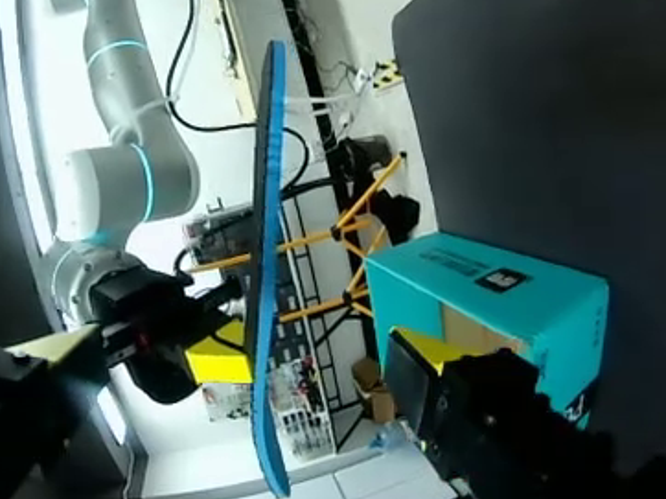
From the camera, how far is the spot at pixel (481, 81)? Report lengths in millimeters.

Roughly 480 mm.

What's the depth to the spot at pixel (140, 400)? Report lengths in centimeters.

Roughly 310.5 cm.

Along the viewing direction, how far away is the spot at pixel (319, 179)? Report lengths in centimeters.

Roughly 321.0 cm.

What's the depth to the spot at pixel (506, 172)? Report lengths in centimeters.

Roughly 50.0 cm.

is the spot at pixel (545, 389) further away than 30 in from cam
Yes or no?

No.

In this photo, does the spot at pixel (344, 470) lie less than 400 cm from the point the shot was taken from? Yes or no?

Yes.

